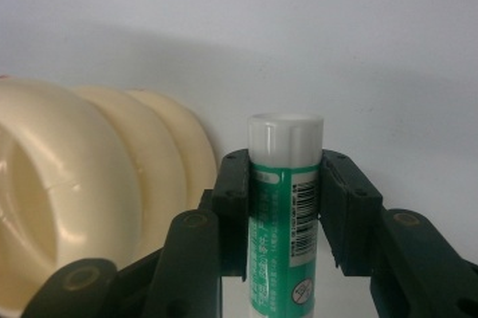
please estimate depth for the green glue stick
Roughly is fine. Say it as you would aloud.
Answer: Eighty-four millimetres.
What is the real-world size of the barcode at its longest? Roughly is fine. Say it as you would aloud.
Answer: Twenty-three millimetres.
